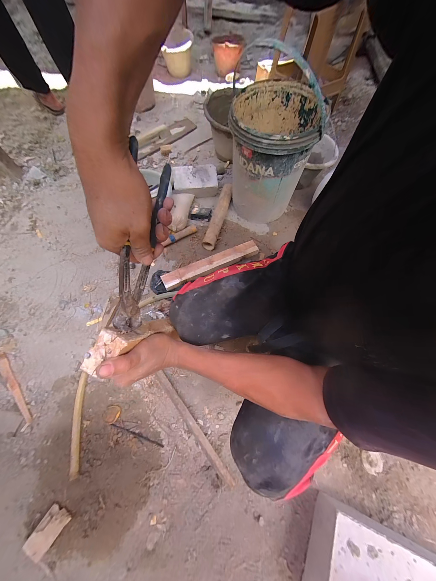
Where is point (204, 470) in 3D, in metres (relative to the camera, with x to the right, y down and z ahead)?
(-0.038, 0.512, 0.529)

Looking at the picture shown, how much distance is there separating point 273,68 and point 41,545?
1996 mm

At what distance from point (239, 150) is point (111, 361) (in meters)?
0.70

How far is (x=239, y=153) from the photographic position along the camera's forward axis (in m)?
0.62

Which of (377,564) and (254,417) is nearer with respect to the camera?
(254,417)

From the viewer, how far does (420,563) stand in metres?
0.40

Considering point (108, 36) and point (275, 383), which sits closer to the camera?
point (108, 36)

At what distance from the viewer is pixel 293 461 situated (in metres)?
0.27

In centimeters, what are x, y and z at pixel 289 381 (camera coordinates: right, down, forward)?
(10.5, 13.3, 27.1)

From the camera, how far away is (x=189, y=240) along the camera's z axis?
2.737ft

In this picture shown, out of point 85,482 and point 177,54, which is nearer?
point 85,482

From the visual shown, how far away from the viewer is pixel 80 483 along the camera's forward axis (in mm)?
511

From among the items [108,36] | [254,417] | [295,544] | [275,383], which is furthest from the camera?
[295,544]

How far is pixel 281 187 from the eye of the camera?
2.199ft

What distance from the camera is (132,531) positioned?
1.572ft

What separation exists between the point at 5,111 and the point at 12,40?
50.6 centimetres

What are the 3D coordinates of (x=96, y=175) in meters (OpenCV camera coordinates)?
(-0.103, -0.098, 0.158)

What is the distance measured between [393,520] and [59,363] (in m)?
1.07

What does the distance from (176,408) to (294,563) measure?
1.503 feet

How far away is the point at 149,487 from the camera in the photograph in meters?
0.50

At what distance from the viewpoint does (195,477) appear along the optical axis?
0.52 metres

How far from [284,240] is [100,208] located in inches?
31.04

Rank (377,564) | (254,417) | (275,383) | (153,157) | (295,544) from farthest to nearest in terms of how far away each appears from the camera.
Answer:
(153,157)
(295,544)
(377,564)
(254,417)
(275,383)
